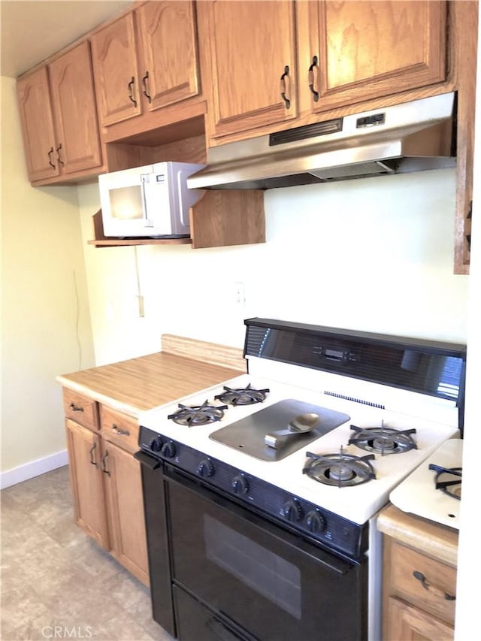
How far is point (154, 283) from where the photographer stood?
8.77ft

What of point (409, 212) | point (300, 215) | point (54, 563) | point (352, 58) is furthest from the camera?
point (54, 563)

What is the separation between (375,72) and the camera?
126 centimetres

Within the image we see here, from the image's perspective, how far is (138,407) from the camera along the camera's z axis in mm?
1789

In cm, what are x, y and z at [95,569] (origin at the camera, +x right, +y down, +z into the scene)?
(-69, 118, 226)

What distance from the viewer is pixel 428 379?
4.79 feet

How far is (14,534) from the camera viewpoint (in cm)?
257

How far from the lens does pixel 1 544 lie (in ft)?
8.22

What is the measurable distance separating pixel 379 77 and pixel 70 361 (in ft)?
8.93

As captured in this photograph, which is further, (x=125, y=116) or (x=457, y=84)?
(x=125, y=116)

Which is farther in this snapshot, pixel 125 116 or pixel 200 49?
pixel 125 116

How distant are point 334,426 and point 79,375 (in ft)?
4.37

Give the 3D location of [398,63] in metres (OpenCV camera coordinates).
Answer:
(0.40, -0.65, 1.21)

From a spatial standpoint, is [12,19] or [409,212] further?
[12,19]

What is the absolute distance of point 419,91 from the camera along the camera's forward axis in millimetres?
1194

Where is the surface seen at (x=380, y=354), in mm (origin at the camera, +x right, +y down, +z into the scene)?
(464, 112, 1580)

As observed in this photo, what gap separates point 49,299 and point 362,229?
2.26m

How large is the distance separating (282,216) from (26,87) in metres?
1.83

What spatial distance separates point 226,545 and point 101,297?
2135 millimetres

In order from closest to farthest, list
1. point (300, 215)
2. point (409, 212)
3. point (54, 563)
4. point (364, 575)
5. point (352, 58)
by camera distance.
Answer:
point (364, 575), point (352, 58), point (409, 212), point (300, 215), point (54, 563)

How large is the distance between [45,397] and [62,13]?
2243mm

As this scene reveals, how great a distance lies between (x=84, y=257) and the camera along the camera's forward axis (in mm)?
3281

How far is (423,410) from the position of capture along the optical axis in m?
1.48
